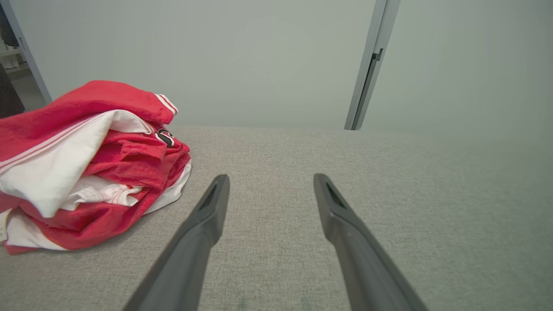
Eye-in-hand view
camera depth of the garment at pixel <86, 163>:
0.18 m
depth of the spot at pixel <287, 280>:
0.18 m
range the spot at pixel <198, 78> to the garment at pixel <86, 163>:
0.52 m
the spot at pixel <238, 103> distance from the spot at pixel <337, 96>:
0.32 m
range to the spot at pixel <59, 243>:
0.18 m
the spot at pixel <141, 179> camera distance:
0.20 m
